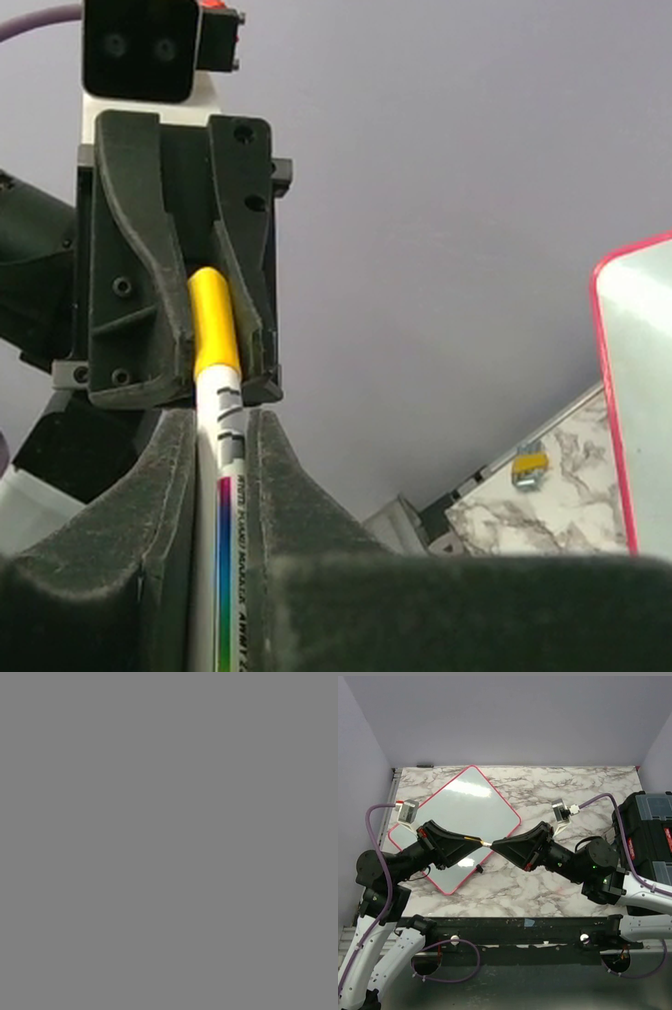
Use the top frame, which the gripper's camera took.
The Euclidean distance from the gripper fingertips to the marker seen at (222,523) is 35 millimeters.
